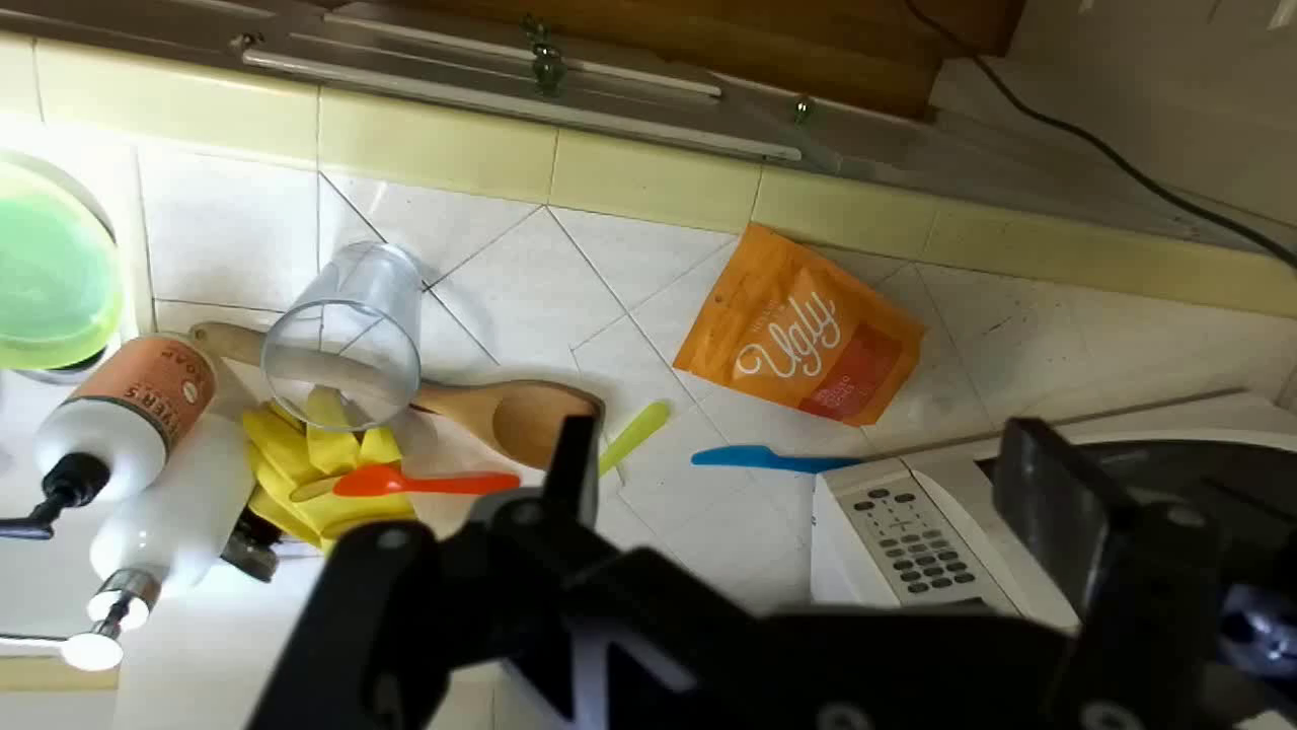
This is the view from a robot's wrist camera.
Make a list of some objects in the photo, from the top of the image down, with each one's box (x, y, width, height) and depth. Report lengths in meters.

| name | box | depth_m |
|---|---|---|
| green bowl | [0, 152, 123, 217] | 0.504 |
| orange snack pouch | [674, 225, 250, 201] | 0.607 |
| clear glass cup | [261, 241, 163, 191] | 0.435 |
| wooden spoon | [189, 322, 414, 147] | 0.597 |
| soap pump bottle | [0, 335, 216, 204] | 0.452 |
| white microwave | [811, 392, 486, 239] | 0.602 |
| green plastic utensil | [598, 400, 72, 77] | 0.640 |
| blue plastic knife | [691, 445, 173, 28] | 0.680 |
| red plastic spoon | [332, 464, 189, 33] | 0.561 |

